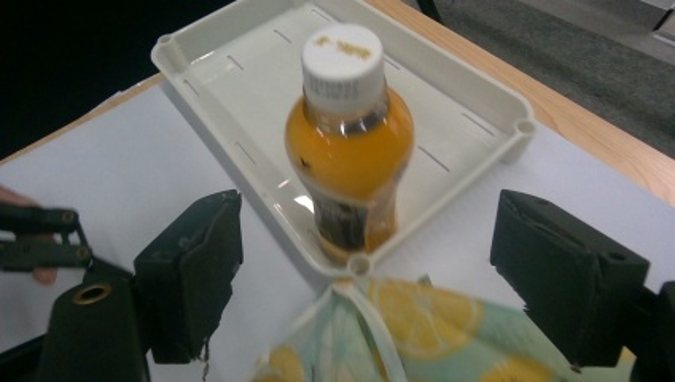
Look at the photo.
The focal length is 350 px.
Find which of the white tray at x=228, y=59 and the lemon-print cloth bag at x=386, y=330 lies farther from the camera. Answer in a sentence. Of the two, the white tray at x=228, y=59 and the lemon-print cloth bag at x=386, y=330, the farther is the white tray.
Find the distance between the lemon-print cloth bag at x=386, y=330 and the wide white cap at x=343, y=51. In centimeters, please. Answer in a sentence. The segment joining the lemon-print cloth bag at x=386, y=330 and the wide white cap at x=343, y=51 has a length of 12.5 cm.
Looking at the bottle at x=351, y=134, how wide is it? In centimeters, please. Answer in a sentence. The width across the bottle at x=351, y=134 works out to 6.0 cm.
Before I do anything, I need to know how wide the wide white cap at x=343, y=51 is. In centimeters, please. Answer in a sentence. From the image, the width of the wide white cap at x=343, y=51 is estimated at 3.1 cm.
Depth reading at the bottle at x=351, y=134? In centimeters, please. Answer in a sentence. The range from the camera to the bottle at x=351, y=134 is 15.0 cm.
